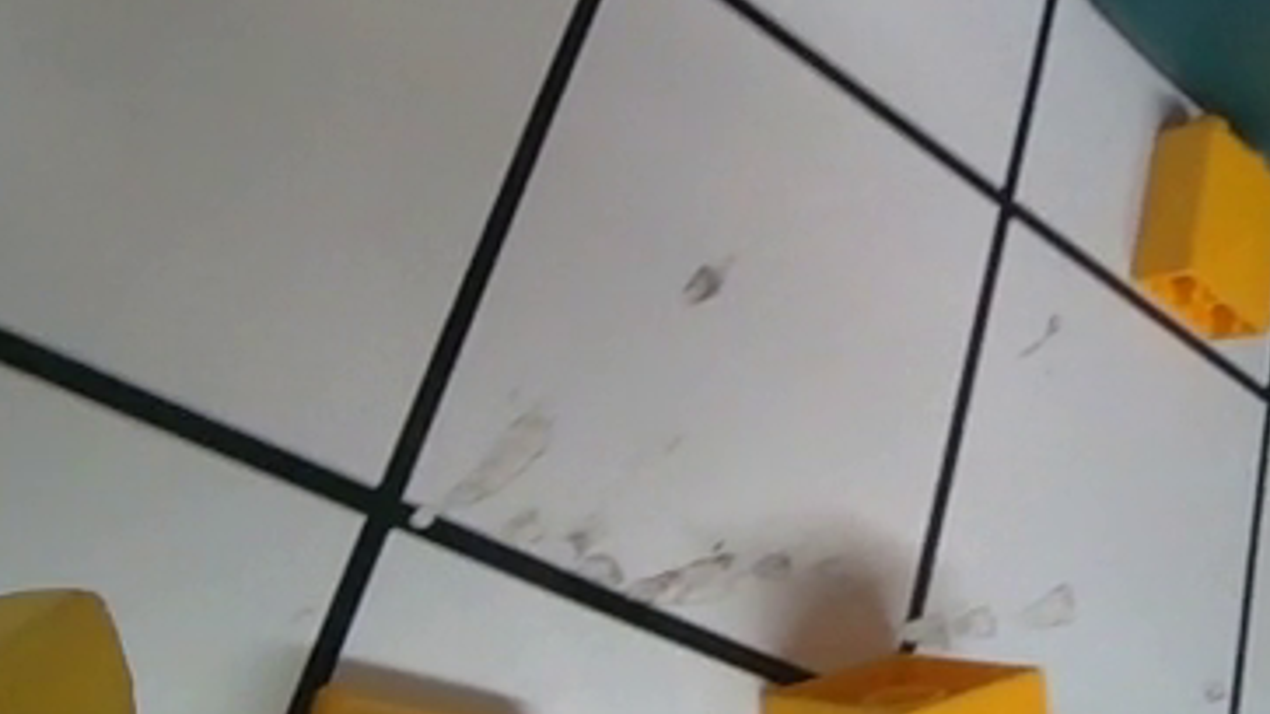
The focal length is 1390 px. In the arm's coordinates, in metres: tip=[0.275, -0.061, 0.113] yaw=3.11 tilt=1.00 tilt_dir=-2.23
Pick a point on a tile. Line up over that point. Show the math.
Tile: at (152, 19)
Spot straight below the gripper: (232, 617)
Error right in the image ≈ -0.018 m
Error up in the image ≈ 0.072 m
Image right, in the arm's axes = (cos(yaw), sin(yaw)) = (cos(3.11), sin(3.11)) = (-1.000, 0.032)
Image up, in the arm's axes = (-sin(yaw), cos(yaw)) = (-0.032, -1.000)
Move = error right × image right + error up × image up = -0.018 × (-1.000, 0.032) + 0.072 × (-0.032, -1.000) = (0.016, -0.073) m
Target = tip + move = (0.275, -0.061) + (0.016, -0.073) = (0.291, -0.134) m
Distance to move = √(0.016² + (-0.073)²) = 0.075 m
Lined up before the move (within 0.02 m)? 0.075 ≥ 0.02, so no
